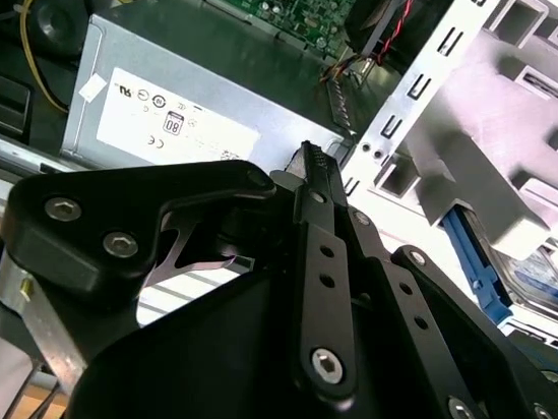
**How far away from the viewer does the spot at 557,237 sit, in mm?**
426 millimetres

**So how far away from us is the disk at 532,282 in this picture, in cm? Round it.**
31 centimetres

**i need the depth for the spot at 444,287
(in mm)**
106 millimetres

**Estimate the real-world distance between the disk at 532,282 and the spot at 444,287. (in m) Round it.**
0.25 metres

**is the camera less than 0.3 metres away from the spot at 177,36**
yep

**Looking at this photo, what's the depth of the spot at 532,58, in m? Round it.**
0.32 metres

